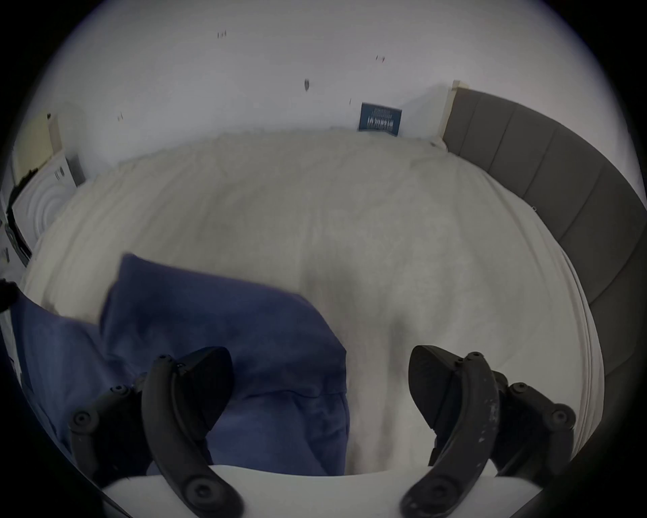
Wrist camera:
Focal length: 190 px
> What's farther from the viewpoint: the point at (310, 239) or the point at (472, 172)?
The point at (472, 172).
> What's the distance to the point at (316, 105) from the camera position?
59.6 cm.
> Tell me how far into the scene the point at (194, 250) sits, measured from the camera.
17.8 cm.
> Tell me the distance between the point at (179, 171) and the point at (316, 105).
57.6 cm.
